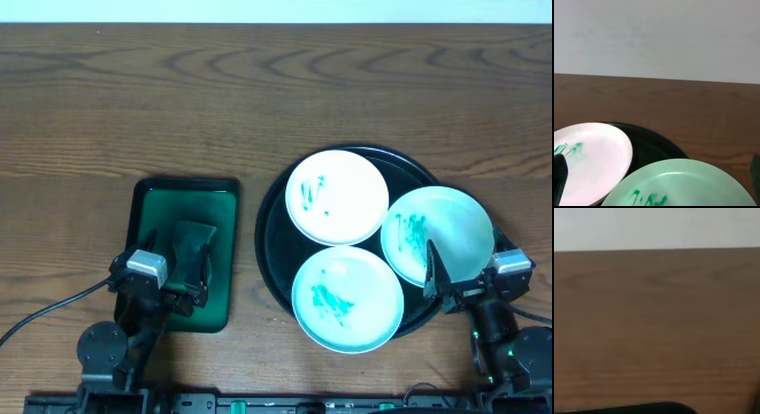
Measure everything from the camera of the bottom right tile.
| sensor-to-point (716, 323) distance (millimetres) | 478 |
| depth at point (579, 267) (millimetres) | 579 |
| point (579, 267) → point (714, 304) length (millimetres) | 201 |
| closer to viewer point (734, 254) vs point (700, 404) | point (700, 404) |
